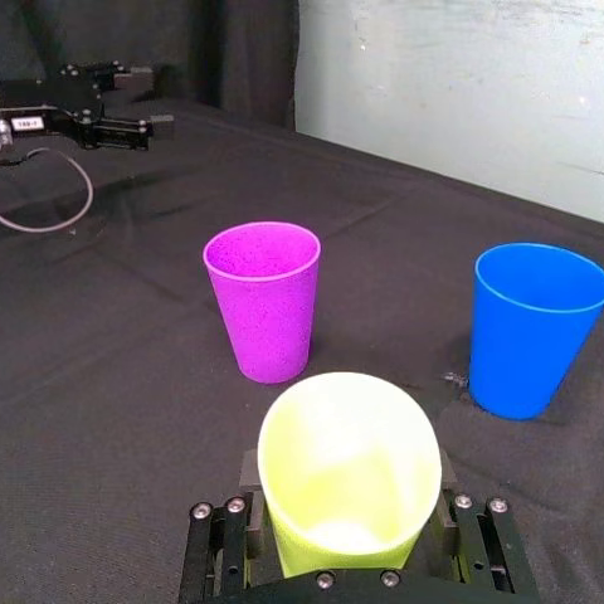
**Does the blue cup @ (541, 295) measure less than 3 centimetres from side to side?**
Nope

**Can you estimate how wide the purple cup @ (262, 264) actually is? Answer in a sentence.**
It's about 5.4 centimetres across.

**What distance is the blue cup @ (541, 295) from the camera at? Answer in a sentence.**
I'd estimate 27.7 centimetres.

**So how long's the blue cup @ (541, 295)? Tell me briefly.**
Looks like 9.3 centimetres.

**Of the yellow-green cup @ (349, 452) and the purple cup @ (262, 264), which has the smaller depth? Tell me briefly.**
the yellow-green cup

